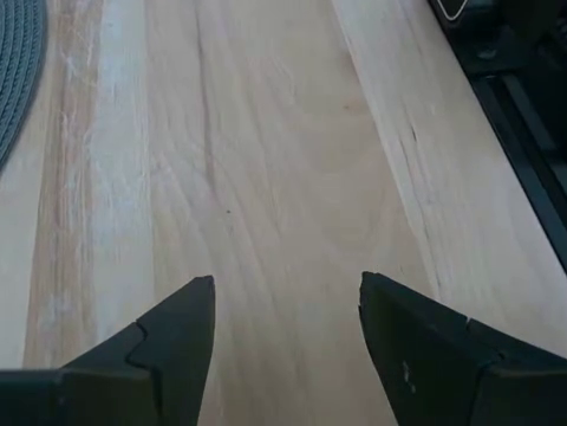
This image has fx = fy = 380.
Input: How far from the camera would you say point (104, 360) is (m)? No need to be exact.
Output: approx. 0.06 metres
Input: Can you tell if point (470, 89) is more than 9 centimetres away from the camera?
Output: yes
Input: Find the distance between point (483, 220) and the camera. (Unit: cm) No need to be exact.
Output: approx. 14 centimetres
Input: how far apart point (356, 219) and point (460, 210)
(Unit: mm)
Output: approx. 37 millimetres
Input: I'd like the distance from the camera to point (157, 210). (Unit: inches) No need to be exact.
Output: approx. 6 inches
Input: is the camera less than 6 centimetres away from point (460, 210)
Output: no
